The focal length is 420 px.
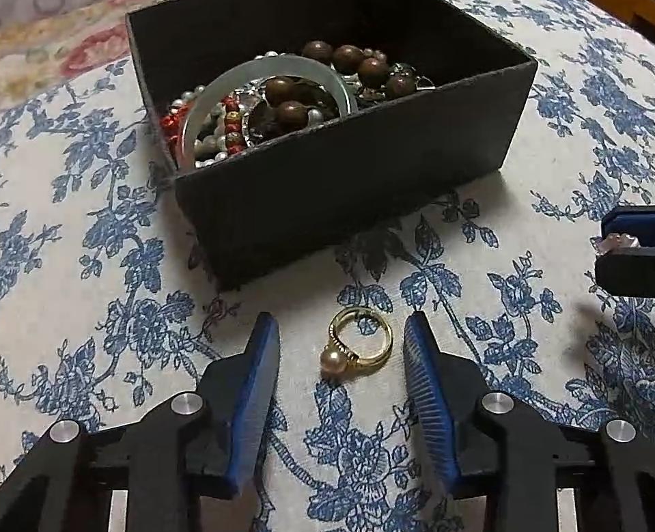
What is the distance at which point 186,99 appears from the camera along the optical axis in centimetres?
19.0

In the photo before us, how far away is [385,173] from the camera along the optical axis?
13.1cm

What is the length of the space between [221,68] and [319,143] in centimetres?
12.3

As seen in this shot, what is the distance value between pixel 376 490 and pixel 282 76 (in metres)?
0.156

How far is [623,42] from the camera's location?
0.839 feet

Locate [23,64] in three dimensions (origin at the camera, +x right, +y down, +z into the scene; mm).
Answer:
(-793, -485, 777)

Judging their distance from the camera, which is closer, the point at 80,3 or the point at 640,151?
the point at 640,151

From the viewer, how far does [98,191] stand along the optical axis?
6.68 inches

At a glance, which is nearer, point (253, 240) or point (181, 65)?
point (253, 240)

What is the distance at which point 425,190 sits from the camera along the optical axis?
0.152 m

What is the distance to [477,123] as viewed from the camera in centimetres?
13.3

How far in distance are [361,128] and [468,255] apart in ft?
0.221

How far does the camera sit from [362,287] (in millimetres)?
143

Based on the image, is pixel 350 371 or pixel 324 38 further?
pixel 324 38

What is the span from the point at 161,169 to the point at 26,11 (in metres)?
1.952

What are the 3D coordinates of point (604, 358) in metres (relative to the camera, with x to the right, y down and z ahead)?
(0.097, 0.036, 0.123)

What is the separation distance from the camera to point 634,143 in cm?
18.4

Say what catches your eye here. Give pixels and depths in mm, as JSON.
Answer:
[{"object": "pearl", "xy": [359, 343], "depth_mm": 132}, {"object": "black open box", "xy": [343, 171], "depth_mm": 120}]
